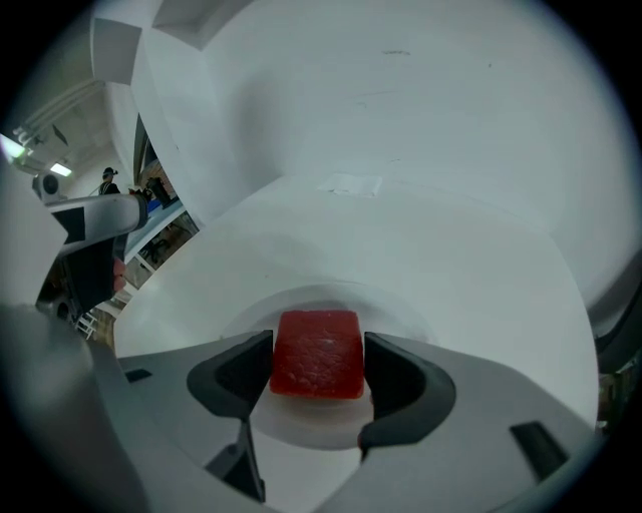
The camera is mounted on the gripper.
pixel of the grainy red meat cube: column 317, row 354
